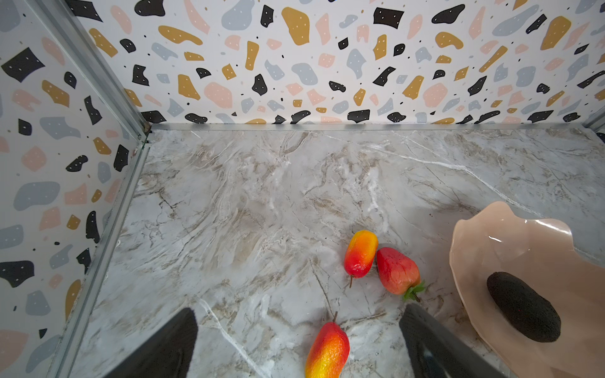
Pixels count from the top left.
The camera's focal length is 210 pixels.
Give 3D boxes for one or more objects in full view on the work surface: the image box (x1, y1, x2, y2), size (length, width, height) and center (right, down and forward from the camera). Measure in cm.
red yellow mango: [344, 230, 378, 282], [7.1, 4.2, 4.1], [9.2, 10.3, 34.8] cm

